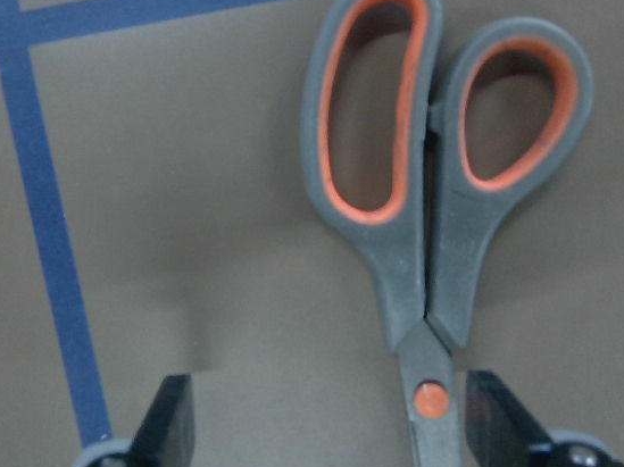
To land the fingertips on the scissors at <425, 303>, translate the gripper 28 mm to the right, 29 mm up and 3 mm back.
